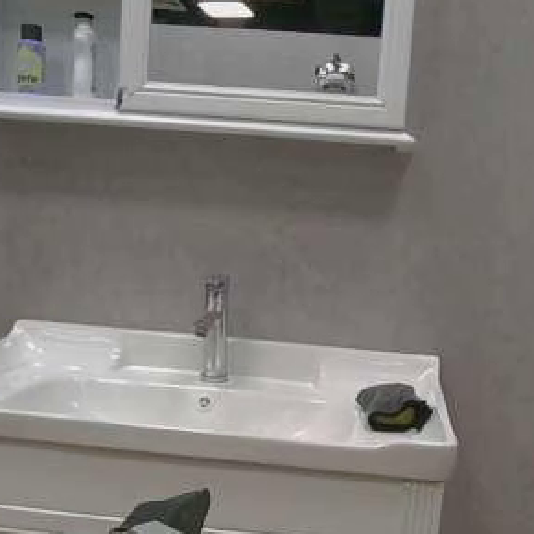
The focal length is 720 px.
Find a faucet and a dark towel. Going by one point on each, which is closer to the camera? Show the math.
Faucet: at (214, 323), depth ≈ 124.0 cm
Dark towel: at (394, 407), depth ≈ 104.0 cm
Depths: 104.0 < 124.0
Closer: dark towel
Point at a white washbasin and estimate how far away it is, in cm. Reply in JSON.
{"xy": [63, 383], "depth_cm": 121.0}
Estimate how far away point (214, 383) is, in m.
1.26
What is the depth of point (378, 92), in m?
1.14
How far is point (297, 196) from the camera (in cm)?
128.5
